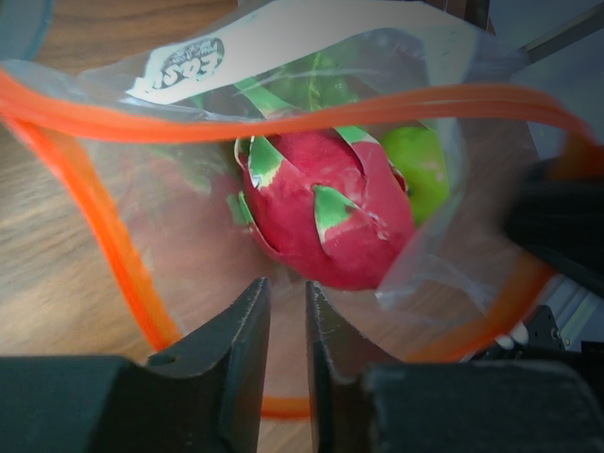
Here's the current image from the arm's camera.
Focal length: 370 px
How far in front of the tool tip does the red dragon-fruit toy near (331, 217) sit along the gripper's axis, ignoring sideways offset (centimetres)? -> Roughly 4.9 cm.
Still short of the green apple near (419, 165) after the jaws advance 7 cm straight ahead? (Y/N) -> Y.
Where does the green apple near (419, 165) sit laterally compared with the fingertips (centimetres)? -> 8.8 cm to the right.
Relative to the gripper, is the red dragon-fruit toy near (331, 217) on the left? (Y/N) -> N.
